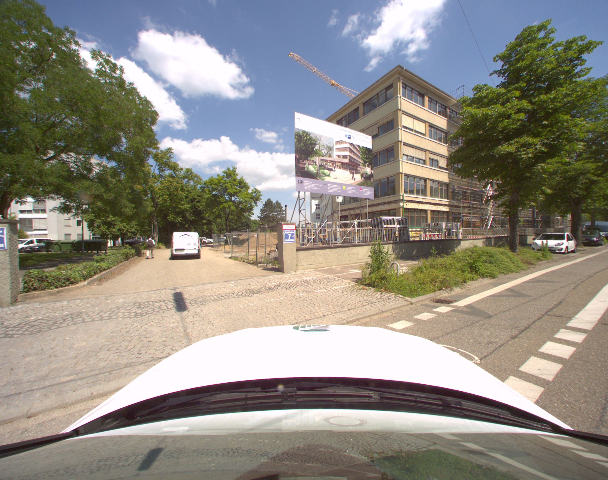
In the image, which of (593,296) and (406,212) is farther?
(406,212)

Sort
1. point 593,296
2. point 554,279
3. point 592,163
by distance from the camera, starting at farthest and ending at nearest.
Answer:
point 592,163 → point 554,279 → point 593,296

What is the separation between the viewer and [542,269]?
346 inches

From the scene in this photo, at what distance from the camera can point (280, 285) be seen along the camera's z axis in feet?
23.0

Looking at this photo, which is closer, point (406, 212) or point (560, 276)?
point (560, 276)

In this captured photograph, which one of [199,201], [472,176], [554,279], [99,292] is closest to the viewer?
[99,292]

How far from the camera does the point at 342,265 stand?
10510 millimetres

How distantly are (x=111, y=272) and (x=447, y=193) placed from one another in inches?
1537

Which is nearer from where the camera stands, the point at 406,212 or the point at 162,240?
the point at 406,212

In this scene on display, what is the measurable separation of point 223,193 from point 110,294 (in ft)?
113

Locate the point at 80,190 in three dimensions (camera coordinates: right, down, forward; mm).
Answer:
(-10816, -2259, 10801)

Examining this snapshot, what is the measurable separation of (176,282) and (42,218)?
58989 mm

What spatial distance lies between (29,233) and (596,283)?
2811 inches

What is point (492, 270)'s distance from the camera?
27.0 feet

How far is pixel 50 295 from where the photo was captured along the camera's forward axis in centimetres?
587

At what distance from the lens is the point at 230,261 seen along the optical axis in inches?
583

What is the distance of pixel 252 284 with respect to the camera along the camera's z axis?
281 inches

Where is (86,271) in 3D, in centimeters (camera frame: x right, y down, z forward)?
(-724, 106, 744)

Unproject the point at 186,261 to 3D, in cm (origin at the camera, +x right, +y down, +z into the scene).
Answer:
(-820, 152, 1533)

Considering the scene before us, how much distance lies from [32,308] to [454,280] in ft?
35.7

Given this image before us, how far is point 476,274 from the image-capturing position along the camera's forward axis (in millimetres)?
7899

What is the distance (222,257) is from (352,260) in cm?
1164

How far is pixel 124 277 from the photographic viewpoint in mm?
8784
